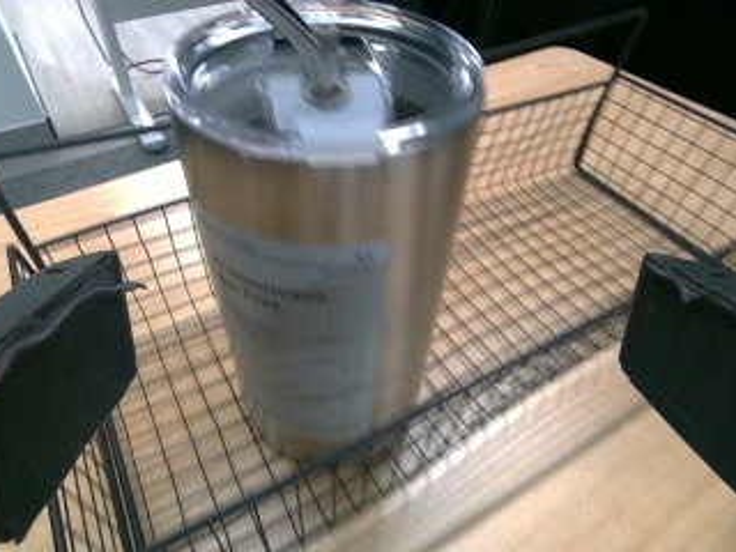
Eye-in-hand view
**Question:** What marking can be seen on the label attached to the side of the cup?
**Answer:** The label bears lines of dark printed text.

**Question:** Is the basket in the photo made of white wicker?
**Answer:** No, the basket is made of black wire.

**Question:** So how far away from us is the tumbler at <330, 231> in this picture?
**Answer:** The distance between the camera and the tumbler at <330, 231> comes out to 12.4 centimetres.

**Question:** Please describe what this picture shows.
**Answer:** A metallic cup with a straw and a printed label stands in a black wire basket on a light wooden surface, with two dark gripper fingers at the sides.

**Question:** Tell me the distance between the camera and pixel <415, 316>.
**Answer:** The camera is separated from pixel <415, 316> by 16.4 centimetres.

